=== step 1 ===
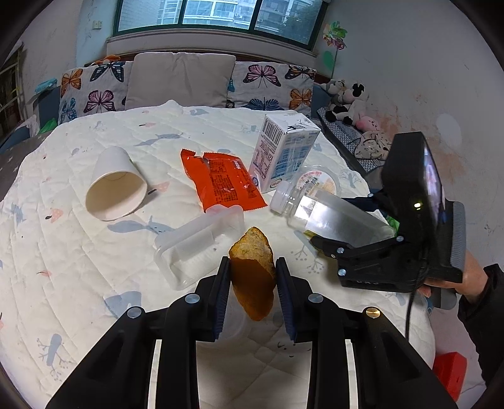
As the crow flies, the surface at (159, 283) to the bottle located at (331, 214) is 19.3 centimetres.
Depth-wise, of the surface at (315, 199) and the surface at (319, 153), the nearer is the surface at (315, 199).
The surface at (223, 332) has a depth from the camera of 14.5 centimetres.
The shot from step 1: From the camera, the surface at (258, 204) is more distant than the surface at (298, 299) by 17.0 centimetres.
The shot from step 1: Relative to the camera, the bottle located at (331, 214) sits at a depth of 20.6 centimetres.
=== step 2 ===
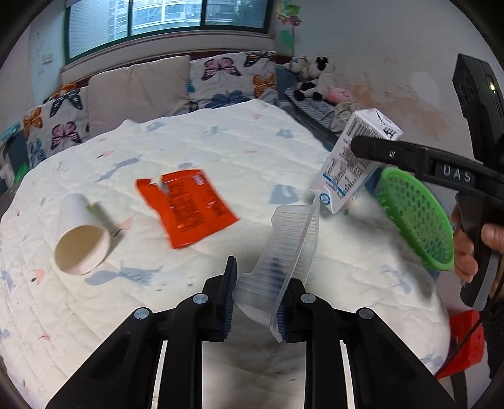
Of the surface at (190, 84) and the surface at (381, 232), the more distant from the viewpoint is the surface at (190, 84).
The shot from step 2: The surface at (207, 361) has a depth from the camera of 12.8 centimetres.
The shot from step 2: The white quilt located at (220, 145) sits 32.9 centimetres from the camera.
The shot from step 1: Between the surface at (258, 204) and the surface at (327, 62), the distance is 166.4 centimetres.
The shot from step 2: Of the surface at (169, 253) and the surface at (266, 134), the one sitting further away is the surface at (266, 134).
